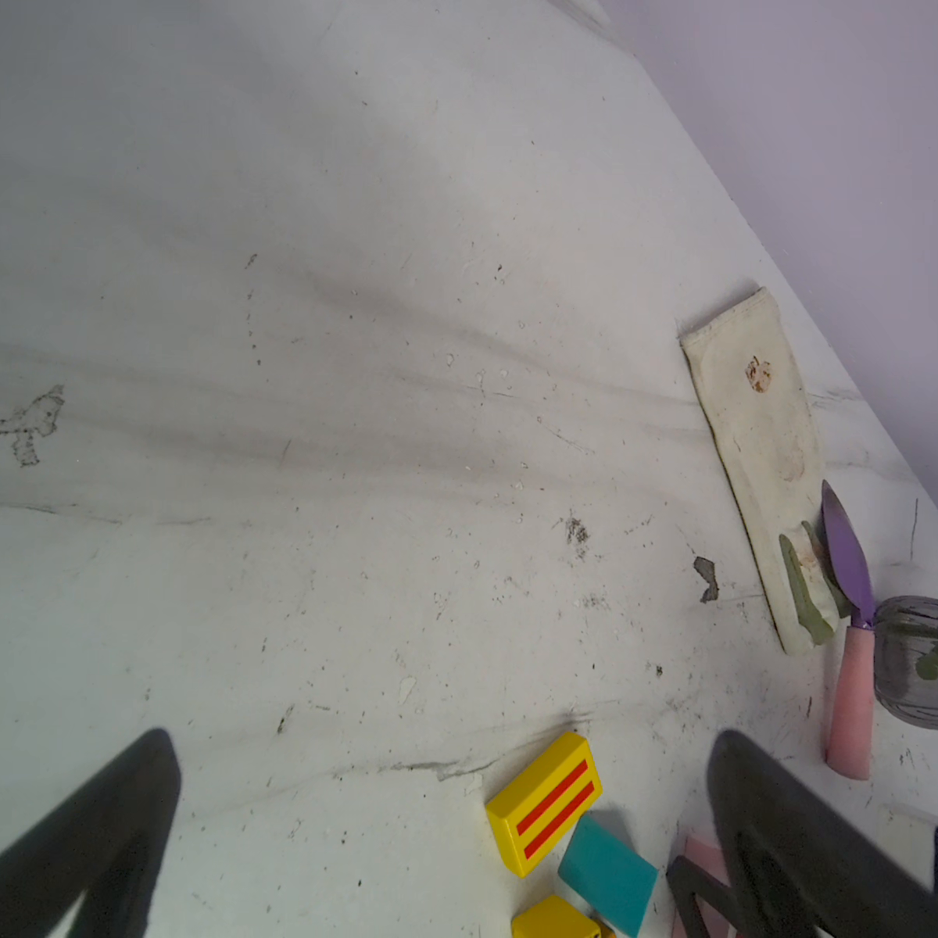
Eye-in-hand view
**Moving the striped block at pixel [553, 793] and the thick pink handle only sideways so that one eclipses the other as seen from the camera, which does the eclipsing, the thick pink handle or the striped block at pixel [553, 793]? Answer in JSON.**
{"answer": "the striped block"}

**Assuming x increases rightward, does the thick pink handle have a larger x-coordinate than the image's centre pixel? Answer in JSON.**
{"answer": "yes"}

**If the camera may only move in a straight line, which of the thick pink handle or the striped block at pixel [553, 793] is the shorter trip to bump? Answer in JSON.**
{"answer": "the striped block"}

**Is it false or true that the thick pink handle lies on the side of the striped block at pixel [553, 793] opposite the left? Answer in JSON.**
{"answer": "true"}

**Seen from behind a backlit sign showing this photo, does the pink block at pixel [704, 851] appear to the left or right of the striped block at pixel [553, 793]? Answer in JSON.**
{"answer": "left"}

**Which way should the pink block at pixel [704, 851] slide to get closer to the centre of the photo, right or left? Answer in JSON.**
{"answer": "left"}

